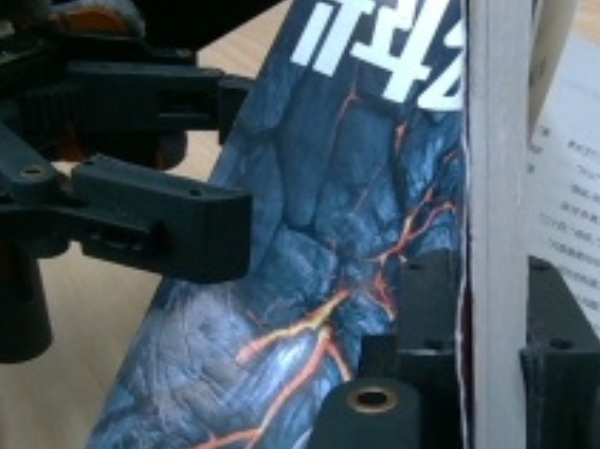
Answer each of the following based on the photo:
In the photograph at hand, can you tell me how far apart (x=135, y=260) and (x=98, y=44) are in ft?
0.33

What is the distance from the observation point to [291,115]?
19.2 cm

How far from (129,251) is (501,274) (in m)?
0.10

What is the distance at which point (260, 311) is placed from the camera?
171mm

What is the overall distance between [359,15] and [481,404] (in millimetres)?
145

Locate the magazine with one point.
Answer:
(288, 248)

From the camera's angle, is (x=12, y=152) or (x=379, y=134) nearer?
(x=12, y=152)

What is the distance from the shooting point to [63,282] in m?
0.36

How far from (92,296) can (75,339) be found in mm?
28

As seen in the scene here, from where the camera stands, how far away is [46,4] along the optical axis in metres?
0.22

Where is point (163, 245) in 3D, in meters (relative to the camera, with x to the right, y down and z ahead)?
(-0.030, 0.005, 0.148)

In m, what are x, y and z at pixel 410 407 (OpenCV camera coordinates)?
(0.012, 0.020, 0.067)

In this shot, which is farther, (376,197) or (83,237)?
(376,197)

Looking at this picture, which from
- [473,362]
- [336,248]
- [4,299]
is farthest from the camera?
[4,299]

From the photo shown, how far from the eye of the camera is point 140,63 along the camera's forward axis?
0.731 ft

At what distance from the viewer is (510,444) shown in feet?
0.24

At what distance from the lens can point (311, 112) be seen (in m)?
0.19

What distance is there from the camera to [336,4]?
0.19 m
